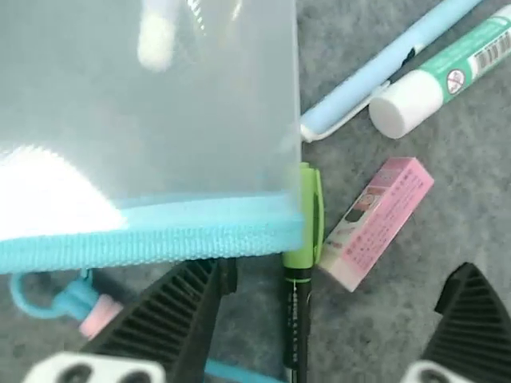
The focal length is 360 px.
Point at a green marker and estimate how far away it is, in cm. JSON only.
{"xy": [299, 262], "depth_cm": 13.4}
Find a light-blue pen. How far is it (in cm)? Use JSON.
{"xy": [352, 96], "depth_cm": 14.2}
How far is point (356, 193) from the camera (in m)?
0.151
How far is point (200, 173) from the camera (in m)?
0.130
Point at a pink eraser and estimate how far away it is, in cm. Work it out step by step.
Pixel: (354, 246)
Edges: (332, 274), (418, 162)
Size in pixels = √((418 - 332)² + (274 - 162)²) = 141 px
Actual size ≈ 5.6 cm
Depth = focal length × actual size / size in pixels = 360 × 5.6 / 141 = 14.3 cm
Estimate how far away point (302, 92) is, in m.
0.139
